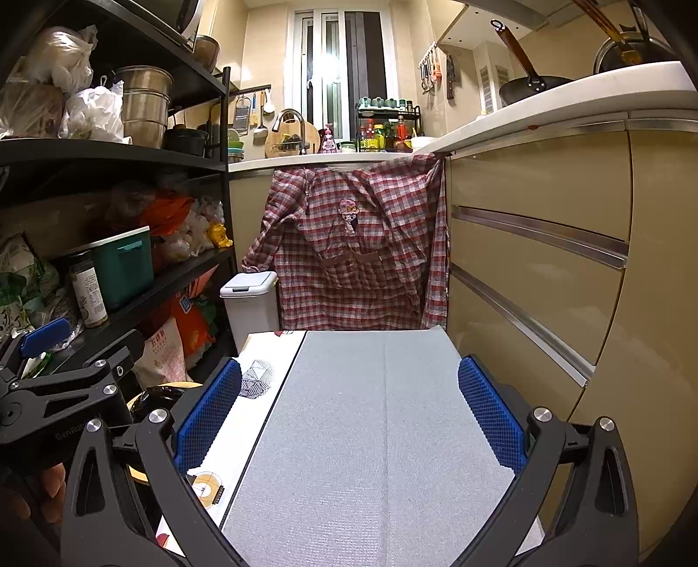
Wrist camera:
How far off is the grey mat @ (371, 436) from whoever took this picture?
373 mm
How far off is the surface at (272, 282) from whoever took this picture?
1056 mm
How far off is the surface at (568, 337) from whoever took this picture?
307 mm
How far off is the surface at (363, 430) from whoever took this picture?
385 mm
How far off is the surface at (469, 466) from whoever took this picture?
293 mm
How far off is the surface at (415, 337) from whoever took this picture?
659 mm
